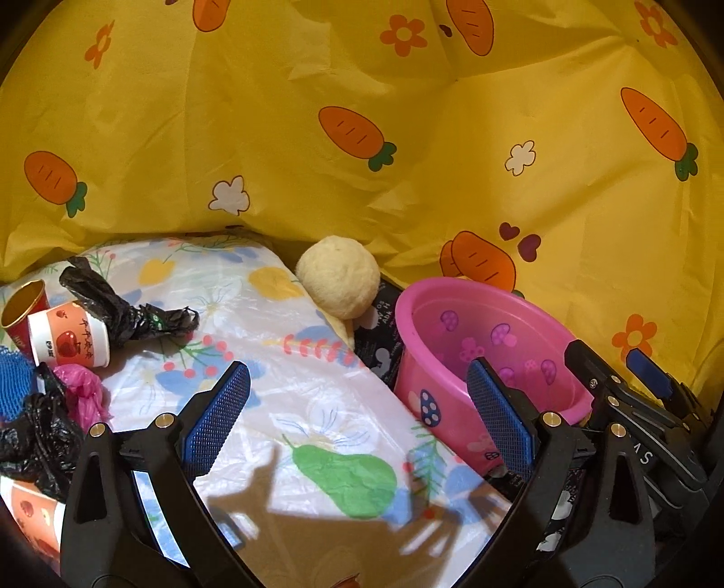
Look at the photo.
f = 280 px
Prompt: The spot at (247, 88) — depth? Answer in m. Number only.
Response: 0.289

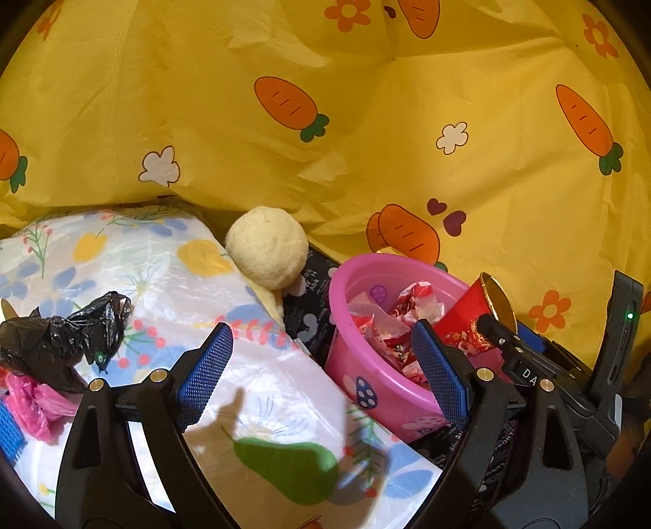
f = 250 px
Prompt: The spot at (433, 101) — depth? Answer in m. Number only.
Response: 0.354

